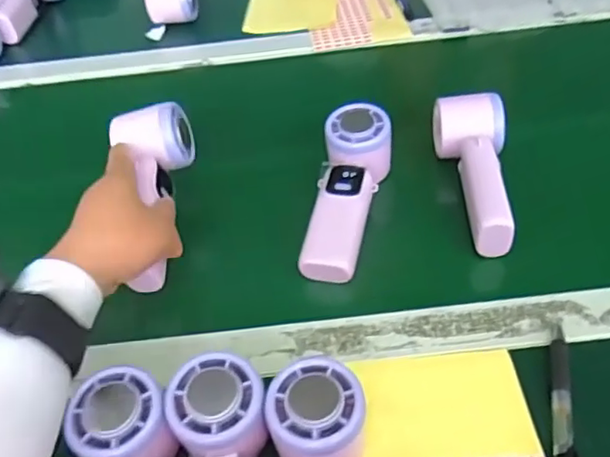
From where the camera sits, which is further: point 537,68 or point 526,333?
point 537,68

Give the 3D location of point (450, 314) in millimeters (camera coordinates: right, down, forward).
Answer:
(104, 62, 431)

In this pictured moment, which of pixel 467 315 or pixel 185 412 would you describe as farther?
pixel 467 315

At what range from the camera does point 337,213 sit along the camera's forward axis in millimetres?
477

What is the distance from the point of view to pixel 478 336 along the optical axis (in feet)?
1.362

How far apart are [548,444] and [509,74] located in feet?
1.930

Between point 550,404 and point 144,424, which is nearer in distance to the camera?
point 144,424

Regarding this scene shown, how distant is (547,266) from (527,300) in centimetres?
36.5

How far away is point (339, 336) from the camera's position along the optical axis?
1.399 feet

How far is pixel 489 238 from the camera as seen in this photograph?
45.4 cm

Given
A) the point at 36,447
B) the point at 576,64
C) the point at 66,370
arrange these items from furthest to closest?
the point at 576,64 > the point at 66,370 > the point at 36,447

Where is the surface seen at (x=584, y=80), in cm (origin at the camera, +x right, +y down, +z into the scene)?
(34.6, -18.3, 74.3)

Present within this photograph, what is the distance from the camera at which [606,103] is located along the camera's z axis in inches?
28.32

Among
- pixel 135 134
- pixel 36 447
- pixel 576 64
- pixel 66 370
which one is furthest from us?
pixel 576 64

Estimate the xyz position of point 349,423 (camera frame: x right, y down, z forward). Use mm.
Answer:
(24, 107, 328)

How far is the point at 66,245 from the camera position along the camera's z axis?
379 mm

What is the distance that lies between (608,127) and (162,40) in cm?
57.1

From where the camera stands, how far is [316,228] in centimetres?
47.2

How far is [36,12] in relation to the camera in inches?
32.75

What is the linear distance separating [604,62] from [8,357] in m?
0.713

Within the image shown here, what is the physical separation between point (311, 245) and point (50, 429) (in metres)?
0.222

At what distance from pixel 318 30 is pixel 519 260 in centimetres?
40.0

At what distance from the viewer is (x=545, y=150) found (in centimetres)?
78.0
